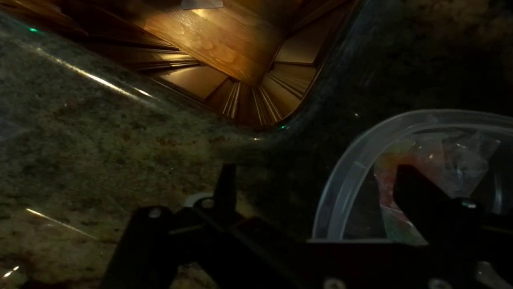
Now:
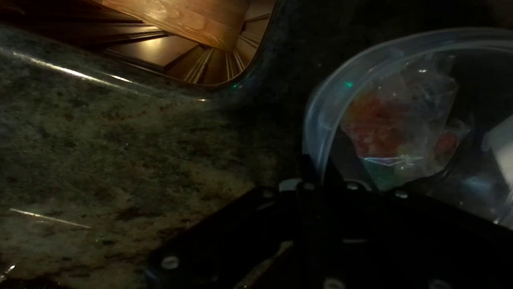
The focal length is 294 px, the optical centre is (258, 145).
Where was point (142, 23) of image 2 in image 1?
[178, 51]
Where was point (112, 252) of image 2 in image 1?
hidden
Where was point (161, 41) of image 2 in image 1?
[197, 71]
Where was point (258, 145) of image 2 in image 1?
[291, 186]
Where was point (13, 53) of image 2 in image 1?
[92, 76]
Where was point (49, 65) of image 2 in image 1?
[120, 90]
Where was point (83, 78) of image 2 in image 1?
[147, 105]
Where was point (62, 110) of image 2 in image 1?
[122, 130]
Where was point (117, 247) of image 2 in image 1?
hidden
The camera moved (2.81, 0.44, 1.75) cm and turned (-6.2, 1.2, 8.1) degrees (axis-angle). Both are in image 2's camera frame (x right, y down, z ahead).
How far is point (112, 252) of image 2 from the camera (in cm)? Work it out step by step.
In image 1: hidden, so can't triangulate
Depth ≈ 28.0 cm
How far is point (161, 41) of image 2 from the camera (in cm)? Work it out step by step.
In image 1: (197, 71)
Lens distortion: small
With the camera's turn undone = (197, 71) rotated by (6.2, -1.2, -8.1) degrees = (176, 46)
Disparity in x = 176 - 161 = 15 px
Pixels from centre = 176 - 258 = -82 px
Depth = (focal length * move right - pixels from centre * move ahead) / disparity = (294 * 2.81 - (-82) * 1.75) / 15 = (826.14 - (-143.5)) / 15 = 969.64 / 15 = 64.6 cm
